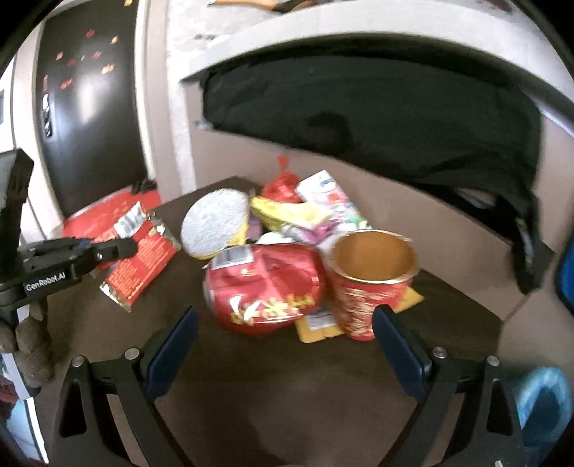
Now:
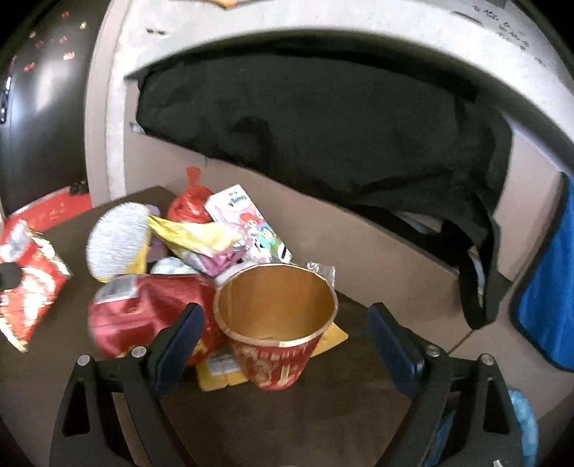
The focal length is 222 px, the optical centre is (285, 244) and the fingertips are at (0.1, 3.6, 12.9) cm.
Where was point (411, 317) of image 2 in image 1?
[473, 284]
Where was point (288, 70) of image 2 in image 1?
[352, 69]
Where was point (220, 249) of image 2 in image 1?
[317, 223]
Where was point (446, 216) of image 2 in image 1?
[498, 192]
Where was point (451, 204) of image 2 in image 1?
[501, 181]
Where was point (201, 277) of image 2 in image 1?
[305, 244]
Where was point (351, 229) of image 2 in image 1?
[420, 206]
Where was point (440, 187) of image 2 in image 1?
[491, 167]
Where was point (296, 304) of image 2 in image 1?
[386, 263]
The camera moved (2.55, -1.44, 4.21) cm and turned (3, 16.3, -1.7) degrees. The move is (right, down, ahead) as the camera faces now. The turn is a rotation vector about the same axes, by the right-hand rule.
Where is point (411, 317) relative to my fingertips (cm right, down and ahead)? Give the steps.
Match in image 1: (473, 284)
Lens distortion: too large to triangulate
Depth ≈ 21.8 cm
Right of the camera ≈ 14.7 cm
Down from the camera ≈ 8.6 cm
Offset = (right, down, depth) - fingertips = (14.7, 8.6, 21.8) - (0.1, 3.6, 12.9) = (14.6, 5.0, 8.9) cm
Is that point where the fingertips would close? no
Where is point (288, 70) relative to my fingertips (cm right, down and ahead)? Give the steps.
Match in image 1: (352, 69)
Lens distortion: too large to triangulate
Depth ≈ 18.4 cm
Right of the camera ≈ 0.3 cm
Down from the camera ≈ -18.6 cm
Offset = (right, down, depth) - fingertips = (0.3, -18.6, 18.4) - (0.1, 3.6, 12.9) = (0.2, -22.2, 5.5) cm
Is that point where the fingertips would close? no
